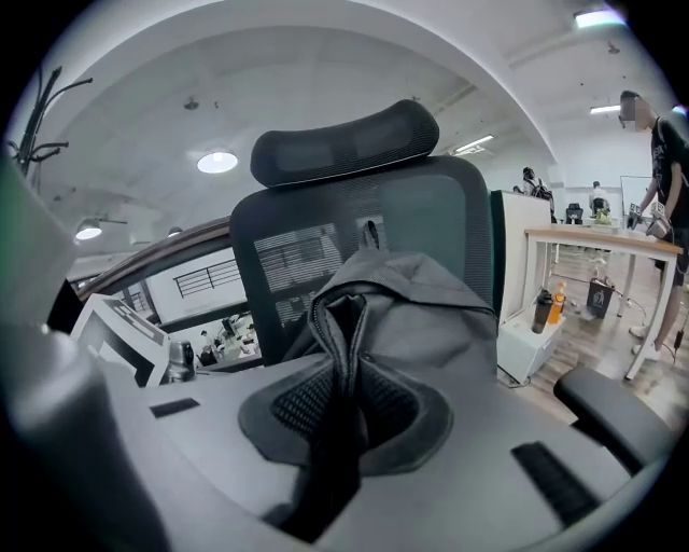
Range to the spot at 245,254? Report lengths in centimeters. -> I'd say 28.5 centimeters.
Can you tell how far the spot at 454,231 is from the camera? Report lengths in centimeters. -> I'd estimate 26.5 centimeters.
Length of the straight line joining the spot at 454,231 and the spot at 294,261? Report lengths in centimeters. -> It comes to 30.0 centimeters.
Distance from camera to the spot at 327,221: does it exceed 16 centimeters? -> Yes.
